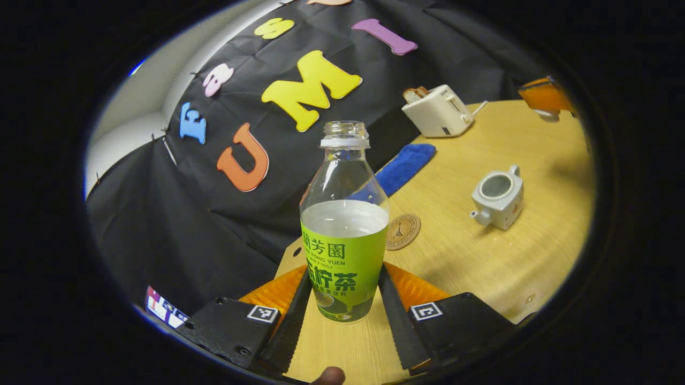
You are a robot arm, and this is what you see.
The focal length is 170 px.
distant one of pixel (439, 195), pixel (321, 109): Pixel (321, 109).
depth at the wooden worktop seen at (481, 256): 145 millimeters.
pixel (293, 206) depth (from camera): 750 millimeters.
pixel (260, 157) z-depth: 669 millimeters.
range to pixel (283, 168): 677 millimeters.
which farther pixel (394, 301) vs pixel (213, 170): Pixel (213, 170).
